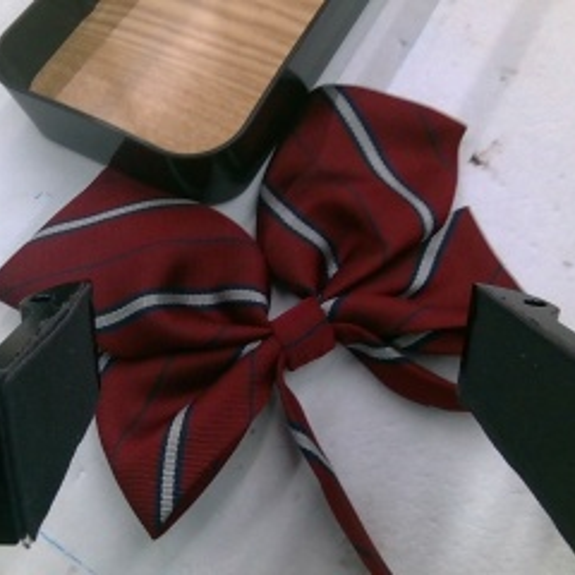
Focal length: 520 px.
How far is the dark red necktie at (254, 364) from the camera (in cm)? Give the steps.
Real size ≈ 13.0 cm
Edge pixels: (110, 462), (470, 220)
Apparent size = √((470 - 110)² + (462 - 220)²) = 434 px
Depth = focal length × real size / apparent size = 520 × 13.0 / 434 = 15.6 cm
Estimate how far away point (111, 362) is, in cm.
15.9
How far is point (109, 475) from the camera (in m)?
0.153
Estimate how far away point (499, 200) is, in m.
0.170
